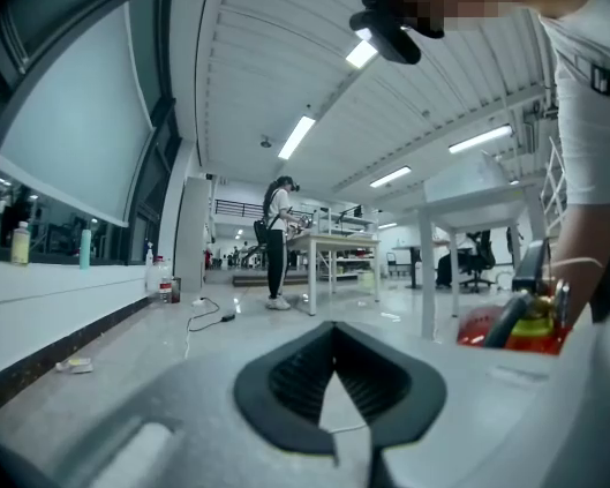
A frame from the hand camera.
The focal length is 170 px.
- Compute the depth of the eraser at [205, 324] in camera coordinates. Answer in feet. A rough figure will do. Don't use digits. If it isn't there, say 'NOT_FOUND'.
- NOT_FOUND
- Does pixel [373, 292] appear closer to the camera than the person at [278, 241] in this picture? If it isn't there, say 'NOT_FOUND'.
- No
- Is pixel [276, 98] less than 5 feet away from where the picture was taken?
- No
